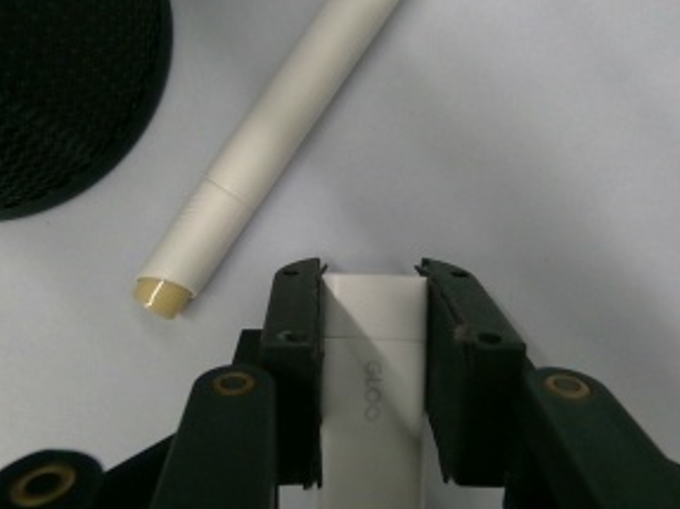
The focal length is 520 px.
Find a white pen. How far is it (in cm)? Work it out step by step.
Pixel: (276, 150)
Edges: (244, 119), (295, 154)
Span in pixels = sqrt((295 - 244)^2 + (154 - 119)^2) = 62 px
Physical span ≈ 1.2 cm
Distance = focal length * physical span / span in pixels = 520 * 1.2 / 62 = 10.1 cm
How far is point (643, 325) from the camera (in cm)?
10.8
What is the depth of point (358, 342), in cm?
8.6
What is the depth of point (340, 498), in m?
0.084
